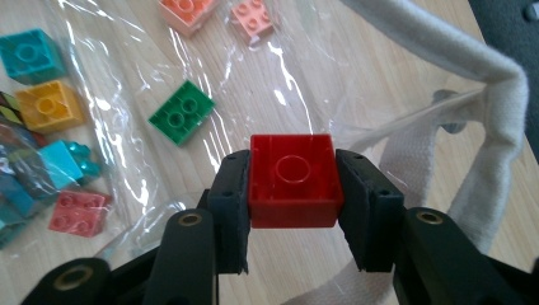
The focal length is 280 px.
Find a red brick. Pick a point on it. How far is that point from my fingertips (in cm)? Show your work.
Where the fingertips would meet: at (291, 168), depth ≈ 11.2 cm
Red brick: at (293, 182), depth ≈ 9.2 cm
Ahead = object depth − fingertip depth = 9.2 − 11.2 = -2.0 cm
Right of the fingertips ≈ -0.1 cm
Down from the fingertips ≈ 0.3 cm
Straight-line distance = √(ahead² + right² + down²) = √((-2.0)² + (-0.1)² + 0.3²) = 2.0 cm
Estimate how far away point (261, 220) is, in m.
0.094
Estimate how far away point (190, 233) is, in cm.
6.4
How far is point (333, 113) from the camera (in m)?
0.278
